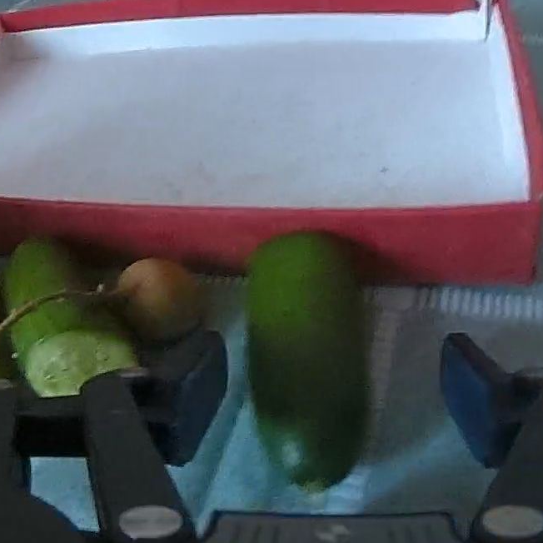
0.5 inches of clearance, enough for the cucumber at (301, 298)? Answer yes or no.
No.
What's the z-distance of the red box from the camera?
Estimated at 11.3 inches.
